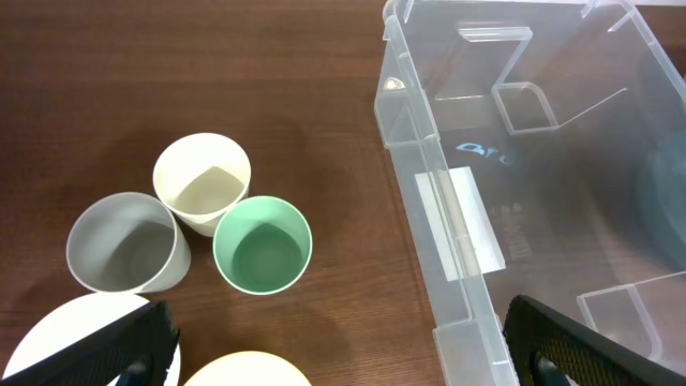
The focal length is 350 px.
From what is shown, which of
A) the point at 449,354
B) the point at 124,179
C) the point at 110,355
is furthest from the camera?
the point at 124,179

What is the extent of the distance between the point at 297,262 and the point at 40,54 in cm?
39.2

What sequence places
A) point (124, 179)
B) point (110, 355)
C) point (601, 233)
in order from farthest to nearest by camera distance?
point (601, 233) → point (124, 179) → point (110, 355)

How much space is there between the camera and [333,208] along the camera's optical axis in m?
0.381

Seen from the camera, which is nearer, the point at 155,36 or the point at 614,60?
the point at 614,60

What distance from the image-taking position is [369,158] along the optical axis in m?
0.410

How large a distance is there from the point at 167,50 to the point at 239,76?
96mm

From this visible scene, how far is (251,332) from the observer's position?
322 mm

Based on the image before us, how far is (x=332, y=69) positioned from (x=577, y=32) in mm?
286

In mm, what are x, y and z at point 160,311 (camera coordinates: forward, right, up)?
(88, -47, -30)

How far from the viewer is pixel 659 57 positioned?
13.42 inches

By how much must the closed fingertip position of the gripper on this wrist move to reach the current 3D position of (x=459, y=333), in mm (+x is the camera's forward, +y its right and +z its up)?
(180, 93, -77)

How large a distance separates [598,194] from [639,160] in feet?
0.230

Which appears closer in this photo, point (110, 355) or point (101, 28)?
point (110, 355)

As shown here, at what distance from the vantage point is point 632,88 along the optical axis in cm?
36.5

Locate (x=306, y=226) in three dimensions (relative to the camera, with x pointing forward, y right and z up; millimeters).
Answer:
(284, -30, -27)

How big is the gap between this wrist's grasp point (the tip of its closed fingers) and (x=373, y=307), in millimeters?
265

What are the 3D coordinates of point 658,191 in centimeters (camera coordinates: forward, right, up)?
(36.6, 33.5, 0.3)

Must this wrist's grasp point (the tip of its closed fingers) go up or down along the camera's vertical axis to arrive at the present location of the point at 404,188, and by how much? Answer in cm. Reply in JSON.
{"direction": "up", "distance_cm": 4.0}

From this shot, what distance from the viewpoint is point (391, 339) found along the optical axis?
1.105ft

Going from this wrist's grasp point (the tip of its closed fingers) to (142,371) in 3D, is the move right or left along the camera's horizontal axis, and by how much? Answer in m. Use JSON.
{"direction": "left", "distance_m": 0.047}

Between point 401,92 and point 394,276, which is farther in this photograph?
point 394,276

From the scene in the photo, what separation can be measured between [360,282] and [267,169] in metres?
0.158

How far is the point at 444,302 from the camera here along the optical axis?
306 mm

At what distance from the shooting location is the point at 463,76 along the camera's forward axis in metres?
0.422

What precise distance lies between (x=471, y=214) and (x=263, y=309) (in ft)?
0.808

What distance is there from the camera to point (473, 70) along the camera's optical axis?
0.413 meters
